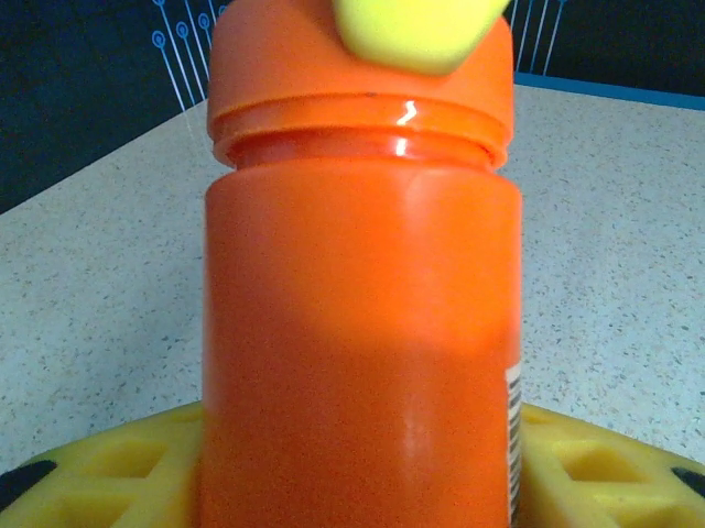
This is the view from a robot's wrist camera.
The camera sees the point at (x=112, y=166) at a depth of 453 mm.
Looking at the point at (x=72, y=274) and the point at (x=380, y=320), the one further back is the point at (x=72, y=274).
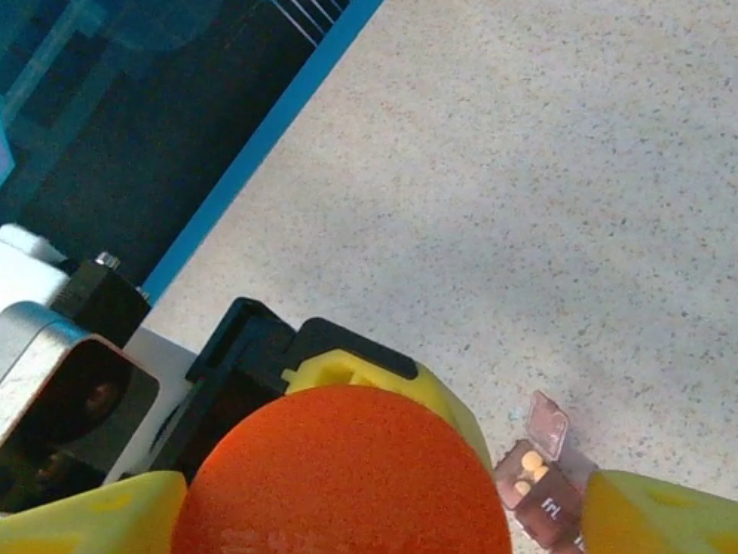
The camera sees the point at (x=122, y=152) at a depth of 691 mm.
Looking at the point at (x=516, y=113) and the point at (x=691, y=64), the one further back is the point at (x=516, y=113).
